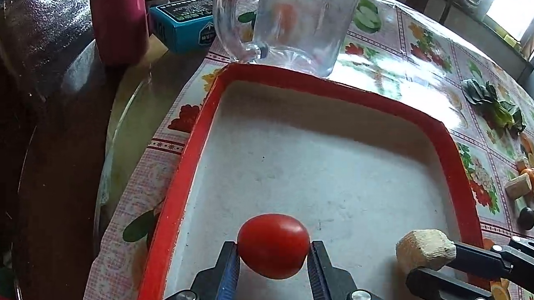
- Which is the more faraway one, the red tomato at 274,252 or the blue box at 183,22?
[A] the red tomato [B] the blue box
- B
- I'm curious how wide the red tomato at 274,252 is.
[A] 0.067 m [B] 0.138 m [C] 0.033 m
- C
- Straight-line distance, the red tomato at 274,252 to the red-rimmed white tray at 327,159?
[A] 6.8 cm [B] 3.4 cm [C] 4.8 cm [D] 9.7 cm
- D
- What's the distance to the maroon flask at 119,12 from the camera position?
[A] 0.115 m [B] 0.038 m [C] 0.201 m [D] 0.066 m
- C
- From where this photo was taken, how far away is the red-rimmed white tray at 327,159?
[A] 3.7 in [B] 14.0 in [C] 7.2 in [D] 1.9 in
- C
